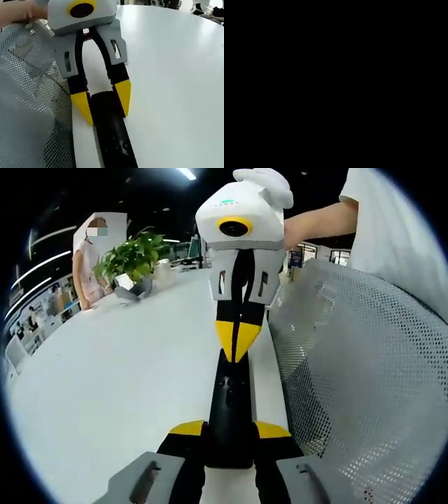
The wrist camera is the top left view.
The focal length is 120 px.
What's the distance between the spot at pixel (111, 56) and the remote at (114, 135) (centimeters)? Approximately 9.7 centimeters.
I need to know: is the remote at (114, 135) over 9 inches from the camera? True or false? False.
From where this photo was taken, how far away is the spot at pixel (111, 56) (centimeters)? I'd estimate 14.9 centimeters.
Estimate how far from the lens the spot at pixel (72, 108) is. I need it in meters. Looks like 0.181 meters.
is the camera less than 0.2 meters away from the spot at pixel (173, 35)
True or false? False.
